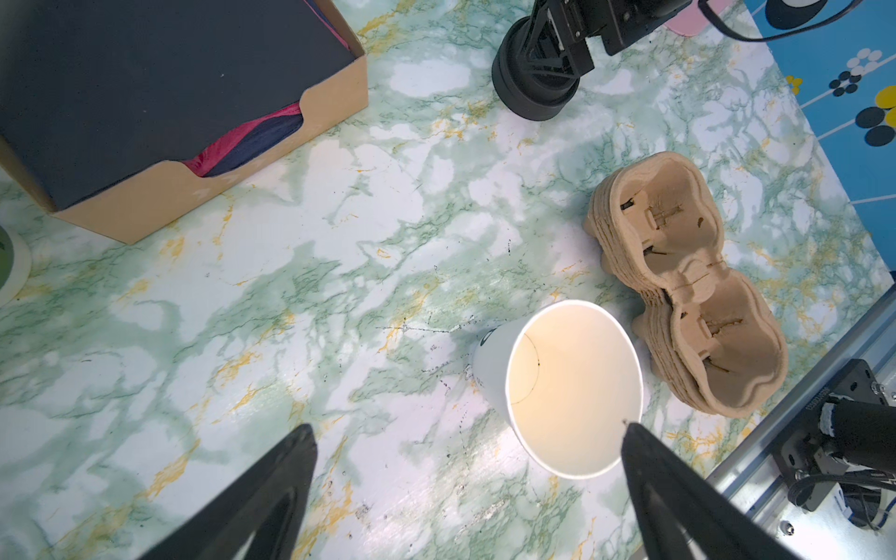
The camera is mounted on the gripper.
how far to the cardboard tray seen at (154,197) from gripper tips in each direction
Answer: 20.0 centimetres to the left; 3.2 centimetres up; 13.6 centimetres forward
Looking at the gripper, is the white paper cup seen at (533,353) off to its left or its right?
Answer: right
Approach-axis distance from fingertips to the white paper cup seen at (533,353), please.
Answer: about 16.0 centimetres
